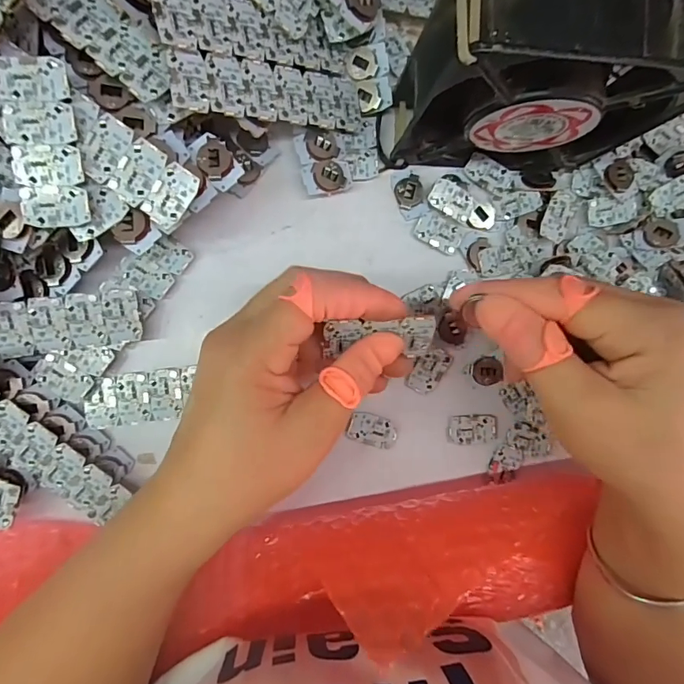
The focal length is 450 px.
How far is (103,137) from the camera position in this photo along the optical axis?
0.211 meters

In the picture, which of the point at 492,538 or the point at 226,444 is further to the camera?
the point at 492,538

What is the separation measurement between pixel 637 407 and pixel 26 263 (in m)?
0.301

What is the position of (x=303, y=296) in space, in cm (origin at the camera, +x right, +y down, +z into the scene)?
(-1.6, -1.9, 18.4)

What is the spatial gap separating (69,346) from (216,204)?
11.5cm

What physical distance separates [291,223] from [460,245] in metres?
0.106

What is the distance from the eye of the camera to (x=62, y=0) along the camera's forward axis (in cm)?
20.7

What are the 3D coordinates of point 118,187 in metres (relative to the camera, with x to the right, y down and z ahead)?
(-0.108, -0.075, 0.217)

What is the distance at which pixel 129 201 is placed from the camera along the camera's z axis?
0.719ft

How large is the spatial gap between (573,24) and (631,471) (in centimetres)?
17.8

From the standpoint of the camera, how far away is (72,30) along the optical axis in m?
0.206

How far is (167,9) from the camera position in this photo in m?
0.204

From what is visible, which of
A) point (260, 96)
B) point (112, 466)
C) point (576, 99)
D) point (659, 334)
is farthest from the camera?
point (112, 466)

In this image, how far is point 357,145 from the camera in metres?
0.273

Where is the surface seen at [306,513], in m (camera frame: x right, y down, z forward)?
(-0.021, 0.098, 0.259)

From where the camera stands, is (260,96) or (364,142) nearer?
(260,96)

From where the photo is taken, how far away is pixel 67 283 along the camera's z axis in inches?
9.47

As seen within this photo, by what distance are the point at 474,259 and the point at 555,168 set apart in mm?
78

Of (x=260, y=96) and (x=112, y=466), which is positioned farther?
(x=112, y=466)

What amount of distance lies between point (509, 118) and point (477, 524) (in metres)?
0.197

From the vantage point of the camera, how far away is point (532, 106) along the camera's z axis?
206 mm

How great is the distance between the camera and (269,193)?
272 millimetres

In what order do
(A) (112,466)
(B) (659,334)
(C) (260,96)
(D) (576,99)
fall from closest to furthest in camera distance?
(B) (659,334), (D) (576,99), (C) (260,96), (A) (112,466)
